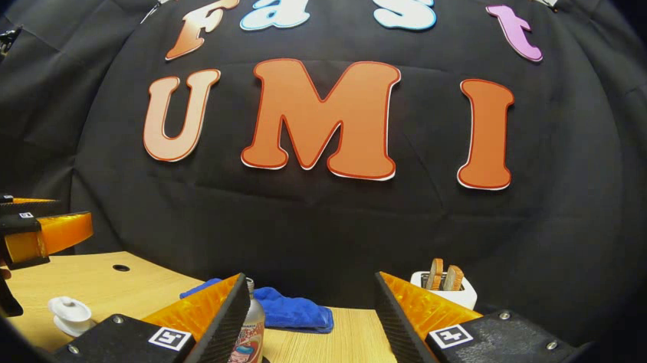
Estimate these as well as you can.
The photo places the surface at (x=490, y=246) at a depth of 501 millimeters.
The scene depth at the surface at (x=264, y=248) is 586 millimeters.
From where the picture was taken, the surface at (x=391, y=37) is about 562 millimeters away.
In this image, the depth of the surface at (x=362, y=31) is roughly 577 millimeters.
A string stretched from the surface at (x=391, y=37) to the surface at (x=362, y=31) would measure 86 millimeters.
